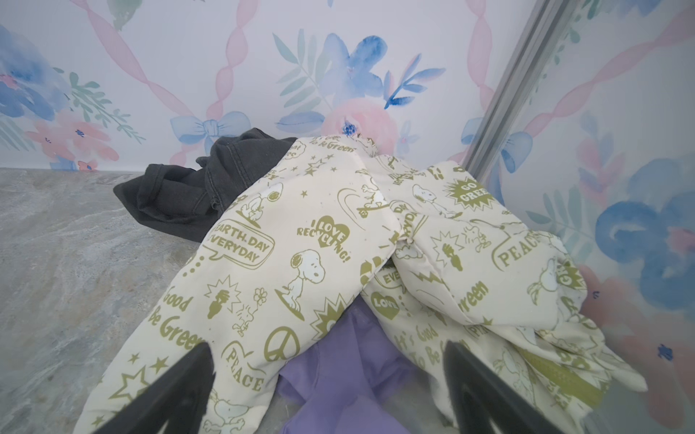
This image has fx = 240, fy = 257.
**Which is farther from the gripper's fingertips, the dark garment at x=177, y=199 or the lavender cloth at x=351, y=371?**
The dark garment.

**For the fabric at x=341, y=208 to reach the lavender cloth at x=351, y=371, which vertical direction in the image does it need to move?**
Down.

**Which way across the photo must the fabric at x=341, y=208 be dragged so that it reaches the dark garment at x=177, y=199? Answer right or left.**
Left.

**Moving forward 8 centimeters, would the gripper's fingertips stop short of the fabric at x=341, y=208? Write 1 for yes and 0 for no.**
1

